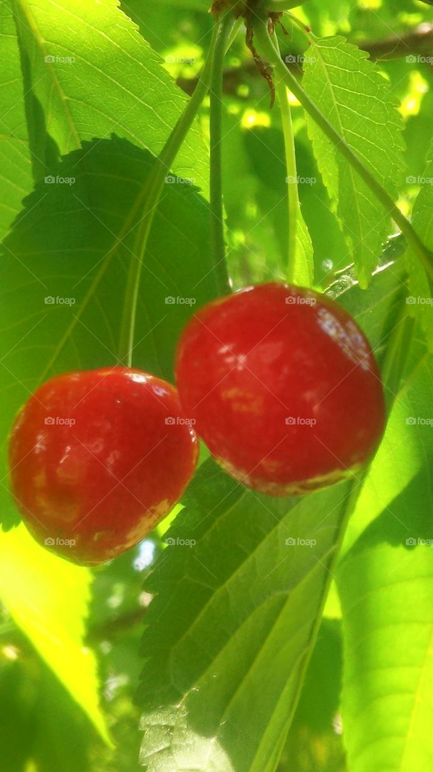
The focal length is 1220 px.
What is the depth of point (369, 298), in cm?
15.7
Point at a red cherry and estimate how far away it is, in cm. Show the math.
Position in the image: (281, 388)
Endpoints: (207, 305), (356, 471)
Size in the image = sqrt((356 - 207)^2 + (471 - 305)^2) = 223 px
Actual size: about 2.3 cm
Distance from the camera = focal length * actual size / size in the image = 1220 * 2.3 / 223 = 12.6 cm
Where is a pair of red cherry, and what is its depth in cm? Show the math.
Position in the image: (228, 394)
Endpoints: (15, 493), (370, 351)
Size in the image = sqrt((370 - 15)^2 + (493 - 351)^2) = 382 px
Actual size: about 4.0 cm
Distance from the camera = focal length * actual size / size in the image = 1220 * 4.0 / 382 = 12.8 cm
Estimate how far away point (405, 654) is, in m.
0.164
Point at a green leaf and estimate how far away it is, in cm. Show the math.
Position in the image: (363, 134)
Endpoints: (339, 37), (367, 283)
Size in the image = sqrt((367 - 339)^2 + (283 - 37)^2) = 248 px
Actual size: about 2.9 cm
Distance from the camera = focal length * actual size / size in the image = 1220 * 2.9 / 248 = 14.3 cm
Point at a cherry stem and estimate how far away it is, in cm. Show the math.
Position in the image: (153, 200)
Endpoints: (118, 357), (215, 26)
Size in the image = sqrt((215 - 118)^2 + (357 - 26)^2) = 345 px
Actual size: about 4.0 cm
Distance from the camera = focal length * actual size / size in the image = 1220 * 4.0 / 345 = 14.1 cm
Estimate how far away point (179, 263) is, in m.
0.154
